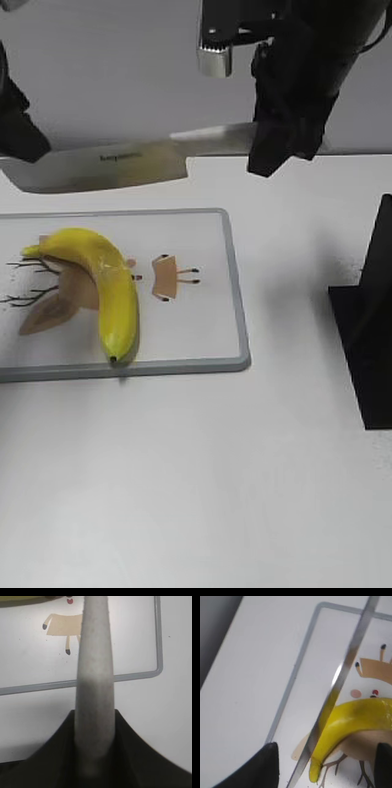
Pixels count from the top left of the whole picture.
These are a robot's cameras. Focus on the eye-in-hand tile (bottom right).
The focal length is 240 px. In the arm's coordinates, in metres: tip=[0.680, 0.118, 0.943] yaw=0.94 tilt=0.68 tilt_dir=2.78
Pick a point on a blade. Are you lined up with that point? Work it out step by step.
Blade: pixel (345, 676)
Where the gripper would land if lowered straight down: (354, 766)
Error right in the picture ≈ -0.006 m
Error up in the picture ≈ 0.107 m
Picture right, in the arm's axes = (cos(yaw), sin(yaw)) = (cos(0.94), sin(0.94)) = (0.590, 0.808)
Picture up, in the arm's axes = (-sin(yaw), cos(yaw)) = (-0.808, 0.590)
Move = error right × picture right + error up × picture up = -0.006 × (0.590, 0.808) + 0.107 × (-0.808, 0.590) = (-0.090, 0.058) m
Target = tip + move = (0.680, 0.118) + (-0.090, 0.058) = (0.590, 0.176) m
Length of the move = √((-0.090)² + 0.058²) = 0.107 m
Lined up (within 0.02 m)? 0.107 ≥ 0.02, so no
